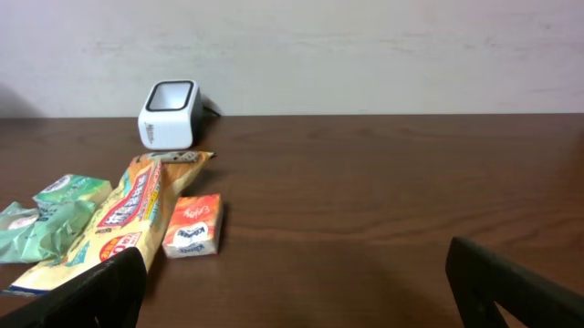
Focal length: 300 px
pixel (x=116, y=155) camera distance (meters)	0.493
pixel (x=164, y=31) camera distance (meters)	0.542
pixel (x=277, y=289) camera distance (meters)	0.267
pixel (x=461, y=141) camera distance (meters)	0.490
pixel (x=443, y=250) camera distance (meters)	0.296
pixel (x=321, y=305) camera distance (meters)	0.251
